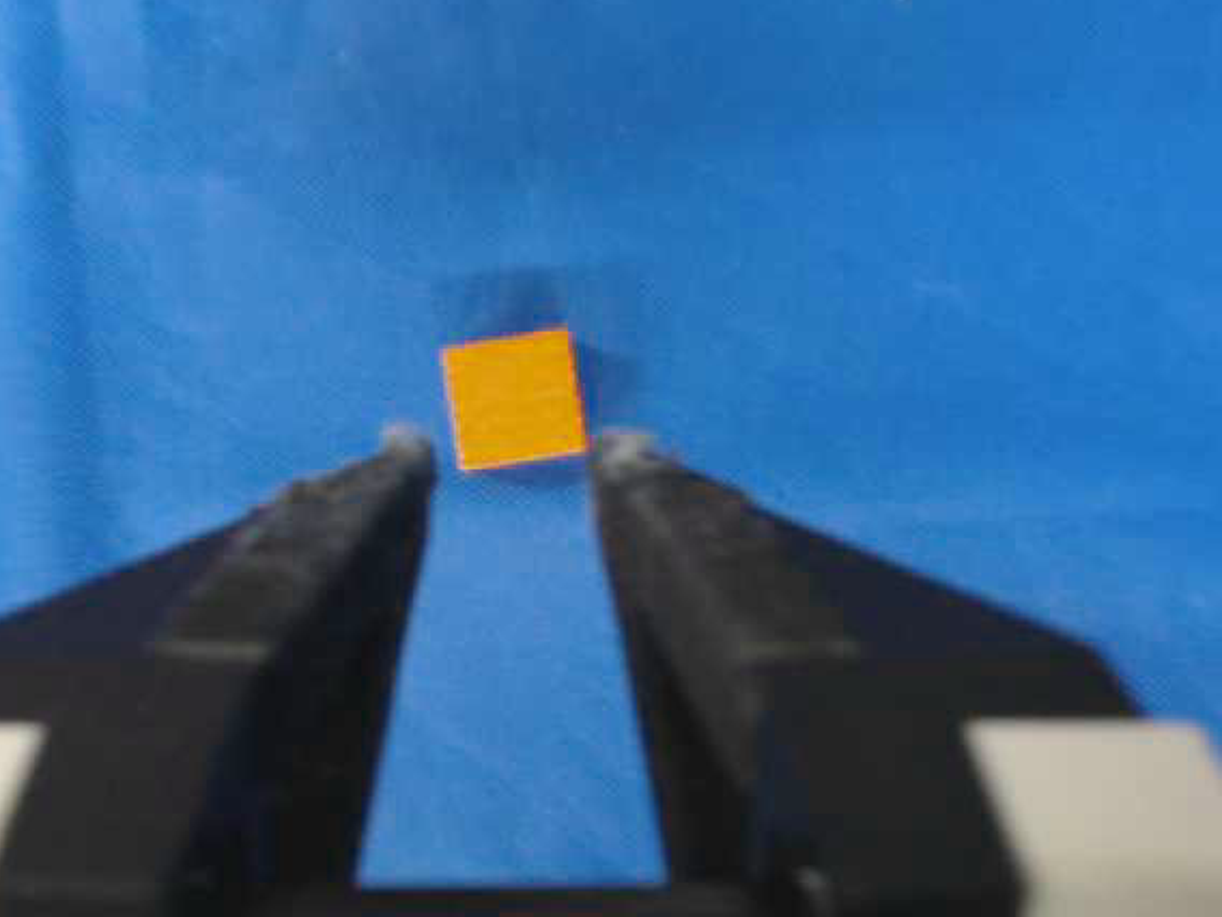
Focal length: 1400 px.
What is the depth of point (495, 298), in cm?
30.3
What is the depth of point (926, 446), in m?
0.300
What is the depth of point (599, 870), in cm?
29.7
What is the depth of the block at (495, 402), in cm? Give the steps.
Real size: about 2.6 cm
Endpoints: (449, 410), (577, 390)
Size in pixels = sqrt((577 - 449)^2 + (410 - 390)^2) = 130 px
Distance = focal length * real size / size in pixels = 1400 * 2.6 / 130 = 28.0 cm
